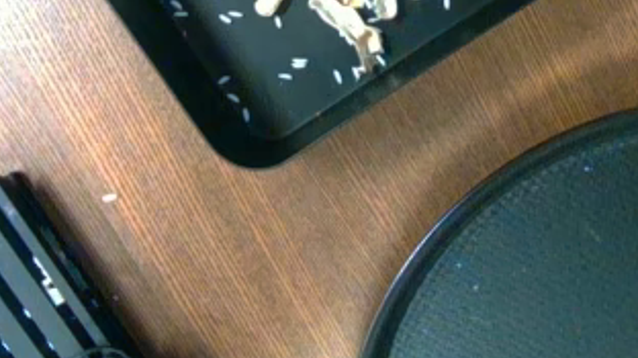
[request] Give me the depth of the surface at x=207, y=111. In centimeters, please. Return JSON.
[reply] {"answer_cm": 33.1}
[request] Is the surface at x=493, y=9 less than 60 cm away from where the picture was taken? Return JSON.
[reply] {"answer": true}
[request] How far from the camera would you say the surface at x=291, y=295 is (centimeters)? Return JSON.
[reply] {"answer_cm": 35.8}
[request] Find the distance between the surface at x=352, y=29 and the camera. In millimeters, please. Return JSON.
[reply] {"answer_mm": 323}
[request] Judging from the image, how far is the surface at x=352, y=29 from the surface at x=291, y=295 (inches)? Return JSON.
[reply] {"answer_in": 5.6}
